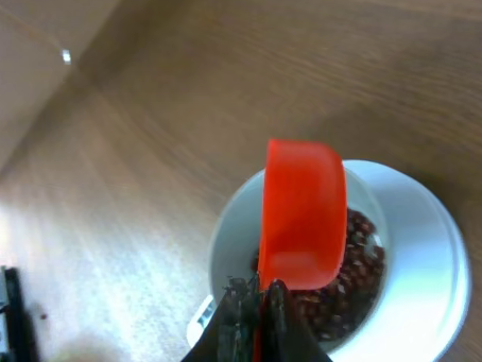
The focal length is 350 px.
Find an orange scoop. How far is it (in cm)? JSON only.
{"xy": [305, 199], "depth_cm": 10.6}
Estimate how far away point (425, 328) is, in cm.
19.1
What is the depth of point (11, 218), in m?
0.673
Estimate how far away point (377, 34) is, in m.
0.339
